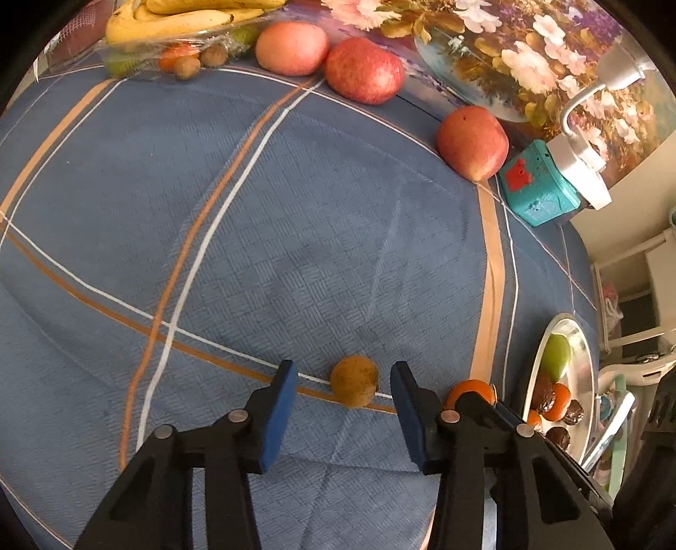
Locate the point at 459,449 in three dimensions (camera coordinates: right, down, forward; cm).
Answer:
(3.4, 4.4, 6.0)

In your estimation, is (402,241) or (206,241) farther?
(402,241)

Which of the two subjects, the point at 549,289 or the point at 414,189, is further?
the point at 549,289

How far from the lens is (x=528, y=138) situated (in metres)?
0.22

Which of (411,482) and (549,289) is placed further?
(549,289)

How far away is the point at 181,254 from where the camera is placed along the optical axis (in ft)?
0.38

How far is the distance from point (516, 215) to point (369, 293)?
232mm

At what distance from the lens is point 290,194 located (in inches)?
5.66

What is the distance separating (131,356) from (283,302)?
0.09 m

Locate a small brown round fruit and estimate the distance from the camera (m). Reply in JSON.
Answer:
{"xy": [354, 380], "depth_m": 0.113}

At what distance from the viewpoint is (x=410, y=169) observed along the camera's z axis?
0.609 feet

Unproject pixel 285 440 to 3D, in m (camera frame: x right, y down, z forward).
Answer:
(-0.028, 0.070, 0.112)

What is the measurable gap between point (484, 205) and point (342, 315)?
0.18 meters

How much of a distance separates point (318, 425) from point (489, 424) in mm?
85

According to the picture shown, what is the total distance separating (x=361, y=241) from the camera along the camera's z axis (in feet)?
0.50

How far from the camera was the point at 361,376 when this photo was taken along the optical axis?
0.11m

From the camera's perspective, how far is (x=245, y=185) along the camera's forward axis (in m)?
0.14

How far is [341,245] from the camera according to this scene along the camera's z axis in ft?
0.48
